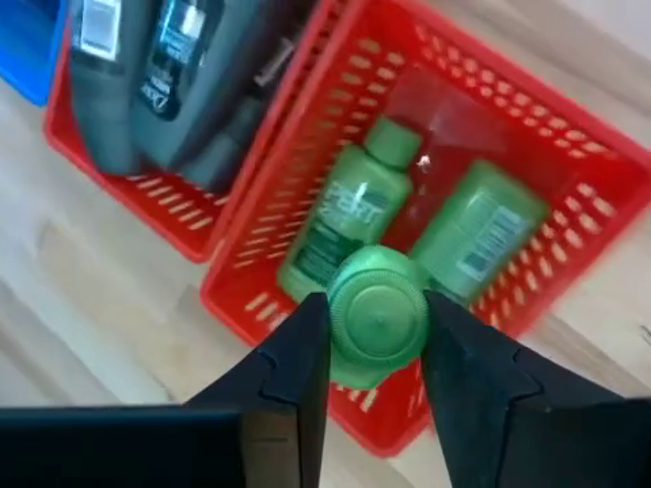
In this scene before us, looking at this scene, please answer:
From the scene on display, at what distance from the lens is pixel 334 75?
0.158 meters

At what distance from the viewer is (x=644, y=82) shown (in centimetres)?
16.1

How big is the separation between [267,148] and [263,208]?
25mm

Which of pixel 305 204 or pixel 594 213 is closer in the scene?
pixel 594 213

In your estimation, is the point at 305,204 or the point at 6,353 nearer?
the point at 305,204

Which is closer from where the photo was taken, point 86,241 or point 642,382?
point 642,382

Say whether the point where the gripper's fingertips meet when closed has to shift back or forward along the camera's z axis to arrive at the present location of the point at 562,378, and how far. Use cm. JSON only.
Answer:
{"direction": "back", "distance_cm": 4.6}

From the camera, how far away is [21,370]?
0.393 meters

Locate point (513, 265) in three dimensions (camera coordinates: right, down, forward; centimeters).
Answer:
(7.5, 0.8, 17.3)

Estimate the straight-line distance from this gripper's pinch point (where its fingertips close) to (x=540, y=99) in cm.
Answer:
7.9

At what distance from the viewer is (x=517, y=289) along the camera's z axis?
0.164 metres

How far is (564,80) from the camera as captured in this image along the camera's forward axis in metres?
0.173

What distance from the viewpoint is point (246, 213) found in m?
0.181

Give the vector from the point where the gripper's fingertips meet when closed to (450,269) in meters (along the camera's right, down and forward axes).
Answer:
(0.035, -0.008, 0.066)

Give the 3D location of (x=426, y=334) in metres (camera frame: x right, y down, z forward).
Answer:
(0.022, 0.019, 0.094)

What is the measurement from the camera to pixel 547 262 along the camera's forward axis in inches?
6.24

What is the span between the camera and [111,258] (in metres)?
0.310

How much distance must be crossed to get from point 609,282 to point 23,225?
15.21 inches

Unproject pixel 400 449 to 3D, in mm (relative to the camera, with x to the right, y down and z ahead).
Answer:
(29, 79, 168)

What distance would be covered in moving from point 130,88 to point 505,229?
16.1 centimetres

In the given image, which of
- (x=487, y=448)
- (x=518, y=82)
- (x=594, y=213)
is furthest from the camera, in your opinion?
(x=594, y=213)

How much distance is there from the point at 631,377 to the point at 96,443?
22.0 cm

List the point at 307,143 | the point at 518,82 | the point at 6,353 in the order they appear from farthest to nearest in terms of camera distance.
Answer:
the point at 6,353, the point at 307,143, the point at 518,82

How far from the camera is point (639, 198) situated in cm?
12.4

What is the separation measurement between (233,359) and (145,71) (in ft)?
0.594

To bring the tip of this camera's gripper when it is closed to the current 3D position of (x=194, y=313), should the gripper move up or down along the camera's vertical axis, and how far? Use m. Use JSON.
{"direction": "down", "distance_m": 0.027}

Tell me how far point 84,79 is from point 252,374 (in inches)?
6.83
